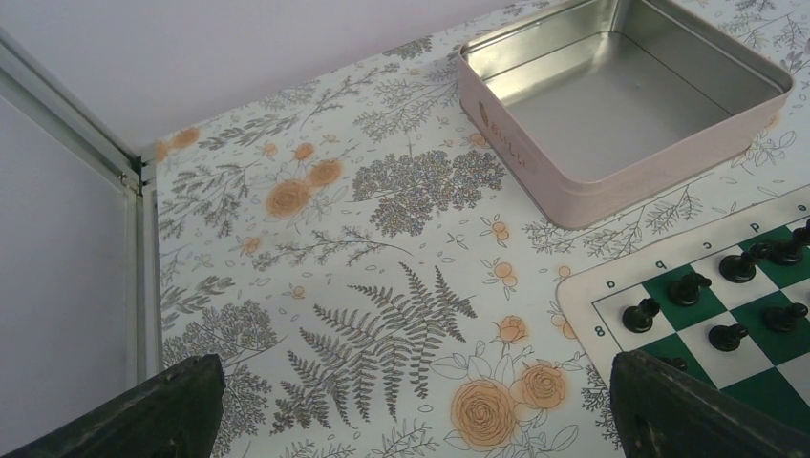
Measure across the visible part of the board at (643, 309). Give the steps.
Actual size ≈ 12.3 cm
Opposite edges: (562, 309), (763, 309)
Size in the image = 763 - 562 = 201 px
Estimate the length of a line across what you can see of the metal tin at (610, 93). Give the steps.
Actual size ≈ 19.4 cm
Opposite edges: (496, 148), (730, 37)
Size in the image = √((730 - 496)² + (148 - 37)²) = 259 px
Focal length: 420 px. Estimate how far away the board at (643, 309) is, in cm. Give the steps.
Depth = focal length × actual size / size in the image = 420 × 12.3 / 201 = 25.7 cm
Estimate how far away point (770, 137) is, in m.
0.325
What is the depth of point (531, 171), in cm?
31.0
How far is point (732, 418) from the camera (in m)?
0.061
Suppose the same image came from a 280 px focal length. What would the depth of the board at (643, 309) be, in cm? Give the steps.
Depth = focal length × actual size / size in the image = 280 × 12.3 / 201 = 17.1 cm
